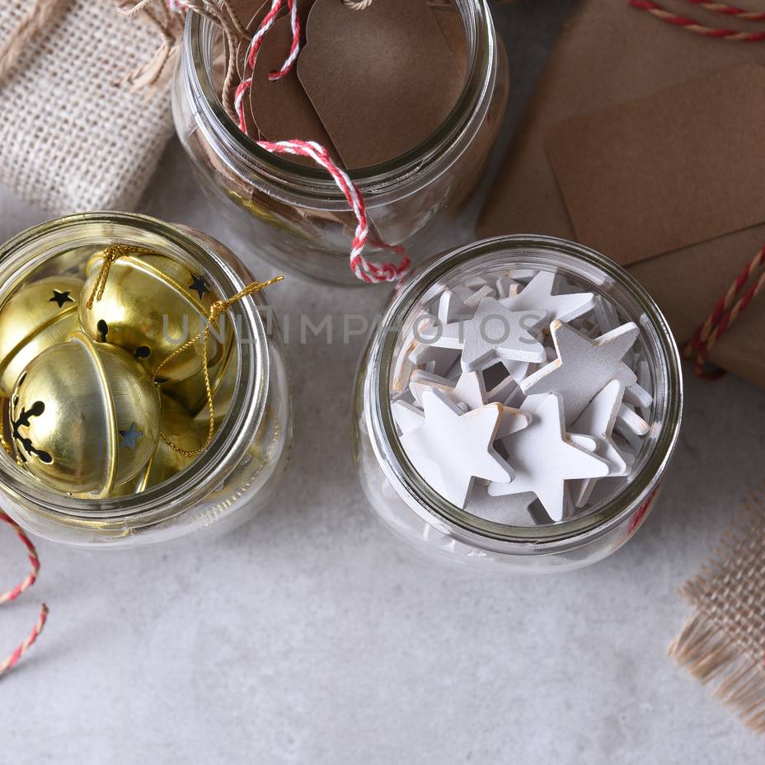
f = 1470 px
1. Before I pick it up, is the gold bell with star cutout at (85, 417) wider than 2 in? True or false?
false
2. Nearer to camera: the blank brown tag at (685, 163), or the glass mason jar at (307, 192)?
glass mason jar
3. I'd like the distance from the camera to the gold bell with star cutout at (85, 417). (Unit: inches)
12.2
